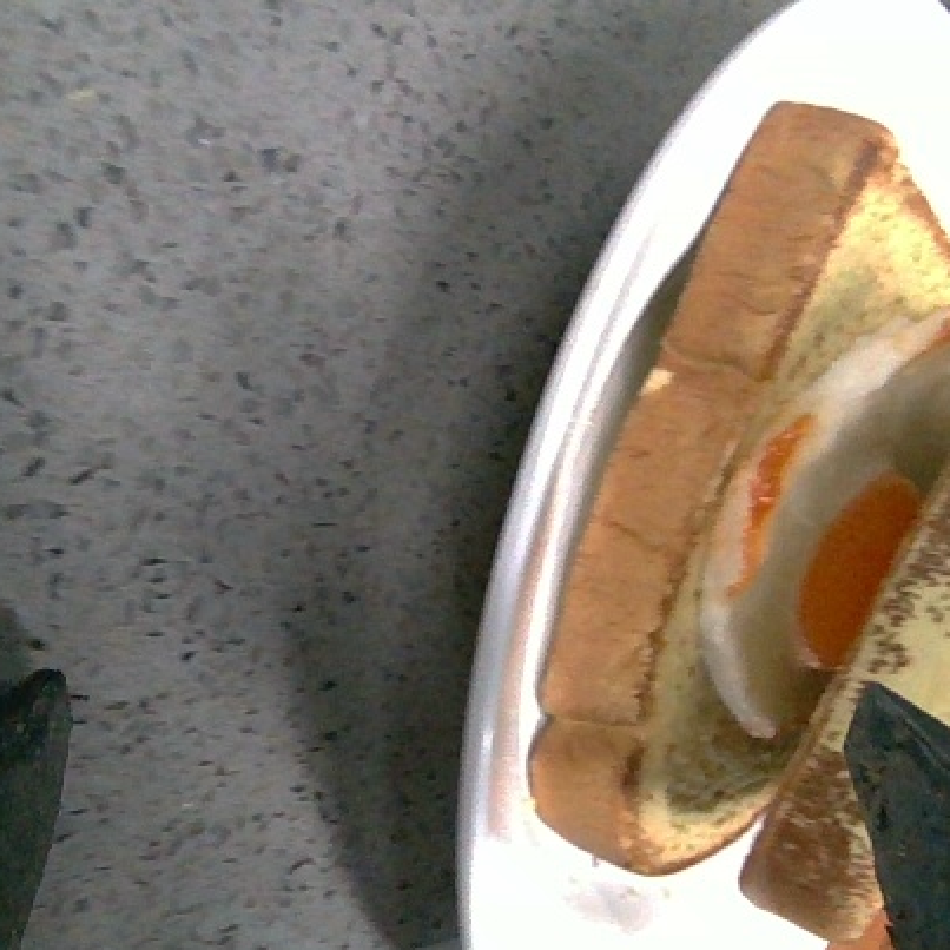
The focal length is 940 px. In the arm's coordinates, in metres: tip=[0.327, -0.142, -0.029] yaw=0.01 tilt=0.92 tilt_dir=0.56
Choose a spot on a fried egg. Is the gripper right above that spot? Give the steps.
Fried egg: at (838, 562)
Where the gripper would land: (239, 656)
Error right in the image ~ 0.085 m
Error up in the image ~ 0.011 m
Image right, in the arm's axes = (cos(yaw), sin(yaw)) = (cos(0.01), sin(0.01)) = (1.000, 0.010)
Image up, in the arm's axes = (-sin(yaw), cos(yaw)) = (-0.010, 1.000)
Move = error right * image right + error up * image up = 0.085 * (1.000, 0.010) + 0.011 * (-0.010, 1.000) = (0.085, 0.012) m
New position = tip + move = (0.327, -0.142) + (0.085, 0.012) = (0.412, -0.130) m
Length of the move = sqrt(0.085**2 + 0.012**2) = 0.086 m
Lined up (within 0.02 m)? 0.086 >= 0.02, so no
